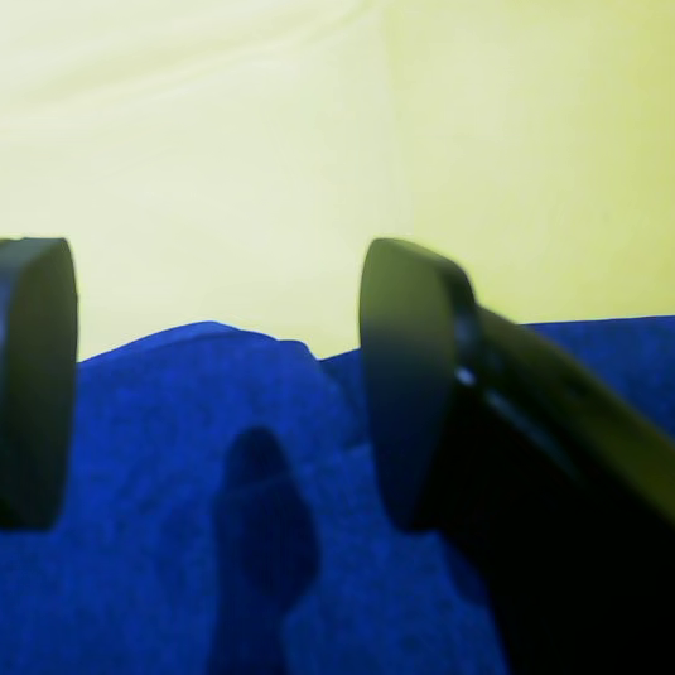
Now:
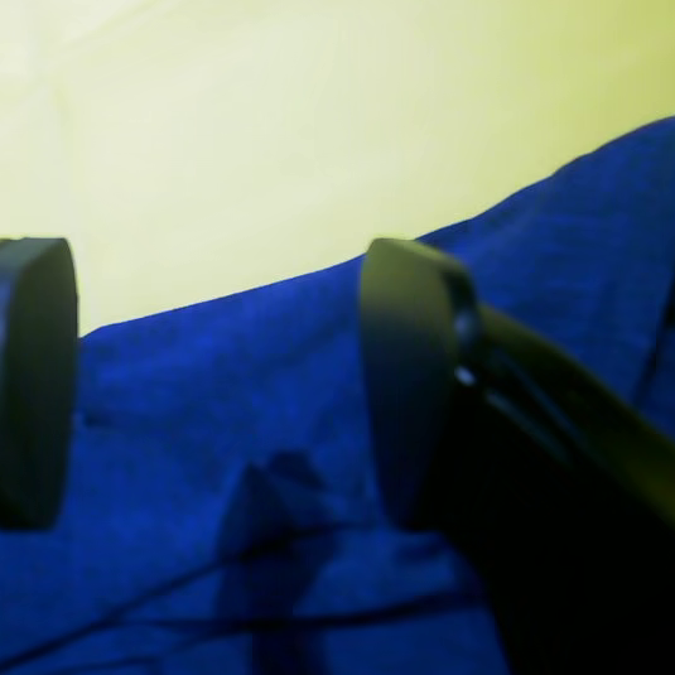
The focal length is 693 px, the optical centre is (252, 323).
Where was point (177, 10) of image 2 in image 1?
out of view
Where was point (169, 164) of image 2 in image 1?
[531, 140]
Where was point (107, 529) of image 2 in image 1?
[414, 585]
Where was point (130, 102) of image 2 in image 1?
[482, 54]
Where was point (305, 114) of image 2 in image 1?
out of view
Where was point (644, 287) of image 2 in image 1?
out of view
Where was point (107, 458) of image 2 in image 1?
hidden
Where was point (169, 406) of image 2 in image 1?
hidden
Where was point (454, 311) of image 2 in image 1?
on the gripper
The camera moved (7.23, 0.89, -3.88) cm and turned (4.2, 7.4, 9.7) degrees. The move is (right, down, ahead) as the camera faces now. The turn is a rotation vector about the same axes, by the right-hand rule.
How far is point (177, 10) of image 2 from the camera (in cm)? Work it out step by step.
Same point in image 1: out of view, so can't triangulate
Estimated depth ≈ 25.7 cm
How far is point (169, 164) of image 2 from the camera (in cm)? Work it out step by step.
Same point in image 1: (531, 140)
Lens distortion: small
Without the rotation = (531, 140) rotated by (-4.2, -7.4, -9.7) degrees = (400, 165)
Disparity in x = 400 - 169 = 231 px
Pixels from centre = 400 - 252 = 148 px
Depth = (focal length * move right - pixels from centre * move ahead) / disparity = (693 * 7.23 - 148 * (-3.88)) / 231 = (5010.39 - (-574.24)) / 231 = 5584.63 / 231 = 24.2 cm
